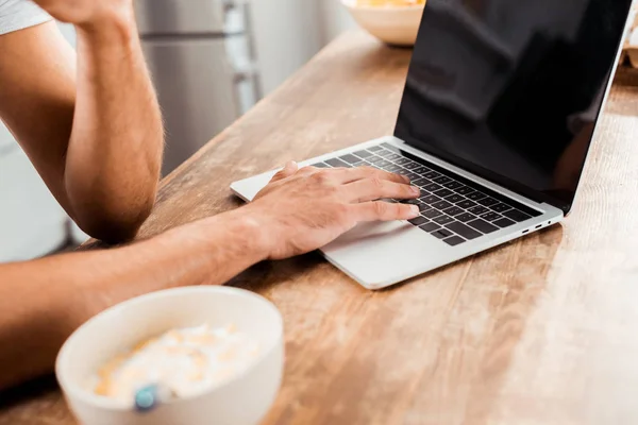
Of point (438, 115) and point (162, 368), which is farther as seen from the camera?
point (438, 115)

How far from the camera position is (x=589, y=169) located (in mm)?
968

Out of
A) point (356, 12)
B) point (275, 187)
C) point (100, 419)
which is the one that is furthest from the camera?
point (356, 12)

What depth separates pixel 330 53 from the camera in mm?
1643

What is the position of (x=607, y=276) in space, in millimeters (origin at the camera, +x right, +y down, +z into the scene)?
(281, 63, 705)

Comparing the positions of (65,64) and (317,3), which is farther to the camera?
(317,3)

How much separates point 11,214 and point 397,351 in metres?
2.12

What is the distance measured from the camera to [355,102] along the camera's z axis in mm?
1314

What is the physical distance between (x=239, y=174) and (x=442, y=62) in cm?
33

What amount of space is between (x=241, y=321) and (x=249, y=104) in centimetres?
209

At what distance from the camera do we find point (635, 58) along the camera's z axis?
4.32 feet

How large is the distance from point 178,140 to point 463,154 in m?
1.78

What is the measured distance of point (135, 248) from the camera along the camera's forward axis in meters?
0.68

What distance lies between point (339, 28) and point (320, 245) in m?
1.88

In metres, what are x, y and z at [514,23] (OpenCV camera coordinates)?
(0.24, -0.23, 0.88)

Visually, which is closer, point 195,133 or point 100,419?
point 100,419

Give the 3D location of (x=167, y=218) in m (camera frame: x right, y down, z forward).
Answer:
(-0.19, 0.01, 0.92)

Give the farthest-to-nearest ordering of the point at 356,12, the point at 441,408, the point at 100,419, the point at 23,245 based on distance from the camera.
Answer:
the point at 23,245 → the point at 356,12 → the point at 441,408 → the point at 100,419

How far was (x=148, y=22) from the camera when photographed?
249 centimetres

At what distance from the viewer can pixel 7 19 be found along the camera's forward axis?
3.29 feet

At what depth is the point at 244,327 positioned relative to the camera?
1.67ft

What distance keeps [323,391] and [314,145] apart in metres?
0.61

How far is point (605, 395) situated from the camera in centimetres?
54
